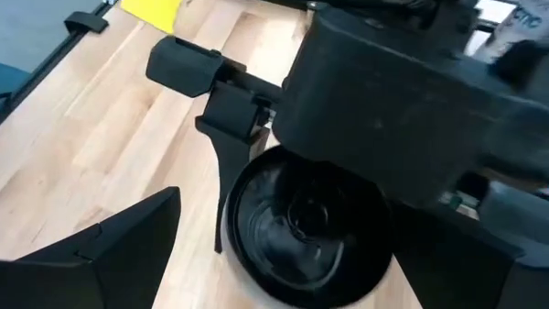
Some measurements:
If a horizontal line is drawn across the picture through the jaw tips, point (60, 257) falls below it.
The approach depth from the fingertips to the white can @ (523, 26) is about 254 mm.
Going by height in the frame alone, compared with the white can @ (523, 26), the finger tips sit lower.
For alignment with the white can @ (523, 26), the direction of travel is right.
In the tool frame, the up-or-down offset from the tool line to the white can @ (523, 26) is 64 mm up.
